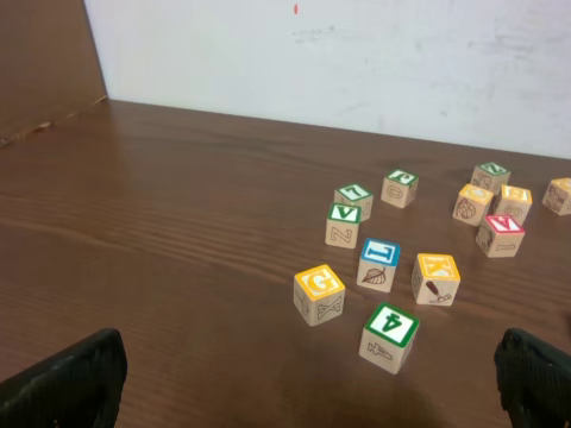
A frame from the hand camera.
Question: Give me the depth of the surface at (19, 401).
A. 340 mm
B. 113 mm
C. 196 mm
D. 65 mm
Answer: D

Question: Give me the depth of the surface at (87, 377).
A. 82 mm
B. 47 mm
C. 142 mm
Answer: A

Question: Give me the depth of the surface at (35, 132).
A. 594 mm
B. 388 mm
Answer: A

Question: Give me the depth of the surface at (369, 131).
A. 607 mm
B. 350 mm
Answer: A

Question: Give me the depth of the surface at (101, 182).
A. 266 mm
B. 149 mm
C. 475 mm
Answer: C

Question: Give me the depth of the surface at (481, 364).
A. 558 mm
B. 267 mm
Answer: B

